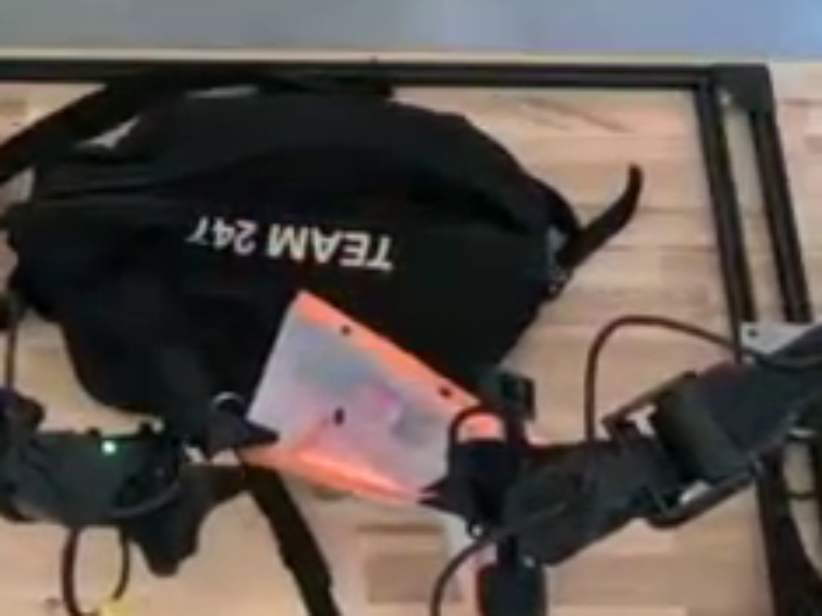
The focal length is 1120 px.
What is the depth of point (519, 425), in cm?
85.8
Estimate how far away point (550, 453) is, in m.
0.796
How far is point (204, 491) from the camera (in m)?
0.867
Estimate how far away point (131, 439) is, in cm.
82.9
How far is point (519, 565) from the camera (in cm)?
80.8
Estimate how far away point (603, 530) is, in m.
0.700
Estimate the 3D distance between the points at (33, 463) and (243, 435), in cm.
18.7
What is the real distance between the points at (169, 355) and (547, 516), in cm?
29.0
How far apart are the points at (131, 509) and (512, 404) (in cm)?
29.5
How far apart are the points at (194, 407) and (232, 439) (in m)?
0.066
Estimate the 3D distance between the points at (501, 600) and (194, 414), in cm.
25.5
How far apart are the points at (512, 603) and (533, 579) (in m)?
0.033
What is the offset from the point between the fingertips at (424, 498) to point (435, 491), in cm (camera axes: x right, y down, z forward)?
0.6, -0.9, -1.7
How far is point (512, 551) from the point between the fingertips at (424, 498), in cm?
10.0
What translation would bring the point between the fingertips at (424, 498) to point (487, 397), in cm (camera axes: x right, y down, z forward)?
4.2, -8.9, -5.5
